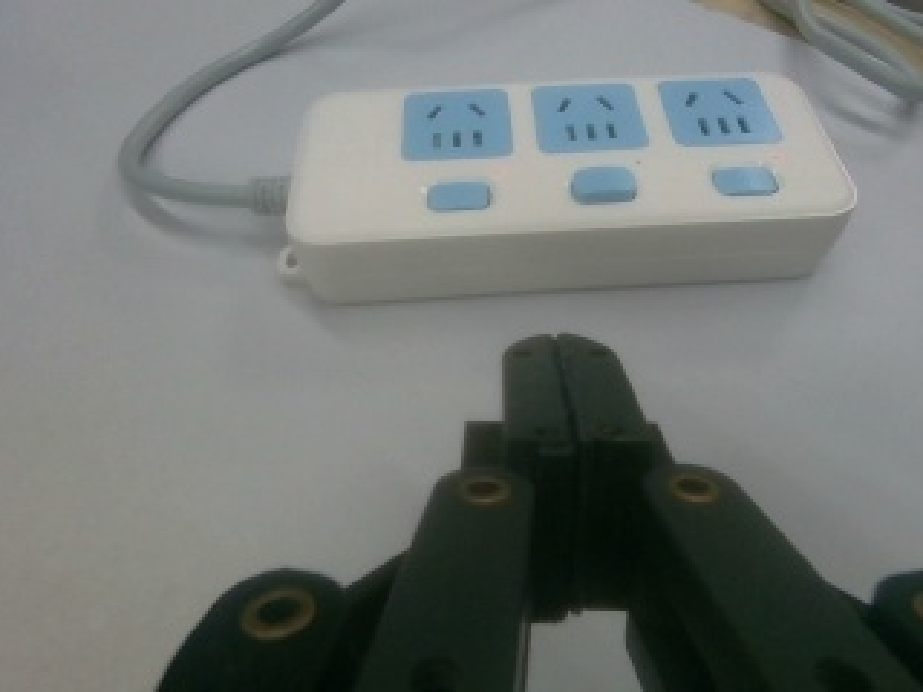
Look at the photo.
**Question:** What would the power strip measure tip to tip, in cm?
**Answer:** approx. 16.6cm

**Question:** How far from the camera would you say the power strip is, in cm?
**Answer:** approx. 18.6cm

